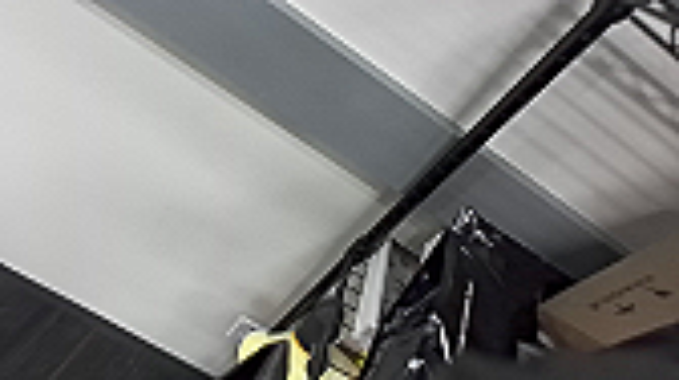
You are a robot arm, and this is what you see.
Input: What's the depth of the point at 660,38 in this frame? Tell me briefly.
Output: Estimated at 36.6 centimetres.
Input: Tell me how far it is between the point at 208,224 and the point at 212,353. Tell me briefly.
Output: Just about 59.3 centimetres.
Input: Depth to the point at 584,220, please. Answer in a sentence.
Output: Its depth is about 53.1 centimetres.
Input: How far off is the point at 66,95 from the point at 584,220? Tell me briefly.
Output: Roughly 89.4 centimetres in a straight line.
Input: Distance to the point at 212,353 exceeds distance to the point at 70,38 by how much? Answer in a sentence.
Output: The point at 212,353 sits 57.3 centimetres further back.
Input: Give me the range from the camera to the point at 66,95. Answer in a sentence.
Output: The point at 66,95 sits about 65.8 centimetres away.
